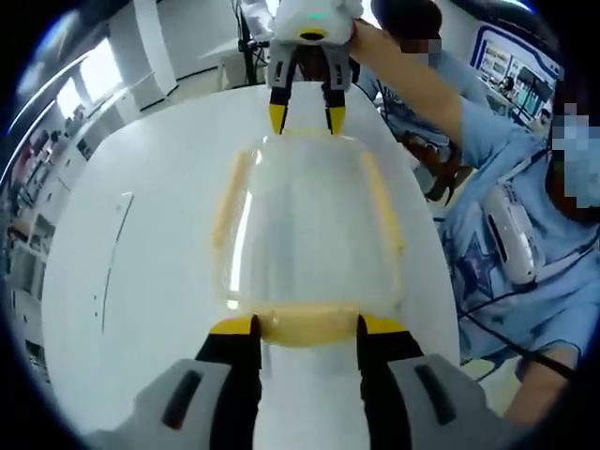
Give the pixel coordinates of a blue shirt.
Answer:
(550,246)

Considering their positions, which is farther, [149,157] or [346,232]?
[149,157]

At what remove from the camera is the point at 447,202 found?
80.6cm

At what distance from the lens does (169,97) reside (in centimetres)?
244.5

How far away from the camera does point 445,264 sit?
0.747 ft

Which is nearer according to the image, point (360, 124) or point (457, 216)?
point (457, 216)

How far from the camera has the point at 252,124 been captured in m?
0.392

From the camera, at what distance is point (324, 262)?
21.9 cm

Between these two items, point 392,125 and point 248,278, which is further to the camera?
point 392,125

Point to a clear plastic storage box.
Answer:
[305,225]

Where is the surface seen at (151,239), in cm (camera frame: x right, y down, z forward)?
(-25.5, 2.6, 25.4)

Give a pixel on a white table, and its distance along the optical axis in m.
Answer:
(150, 281), 0.219 m

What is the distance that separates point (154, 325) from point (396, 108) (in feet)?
3.010

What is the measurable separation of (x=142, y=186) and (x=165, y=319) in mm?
297

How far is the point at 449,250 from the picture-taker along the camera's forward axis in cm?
31.6

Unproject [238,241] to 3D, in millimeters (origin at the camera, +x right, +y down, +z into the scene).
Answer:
(-83, 22, 234)

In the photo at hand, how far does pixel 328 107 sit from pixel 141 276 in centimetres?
36.2

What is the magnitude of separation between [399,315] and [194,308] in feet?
0.831

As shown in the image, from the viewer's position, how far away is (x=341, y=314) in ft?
0.347

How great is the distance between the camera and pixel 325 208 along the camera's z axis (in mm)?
254
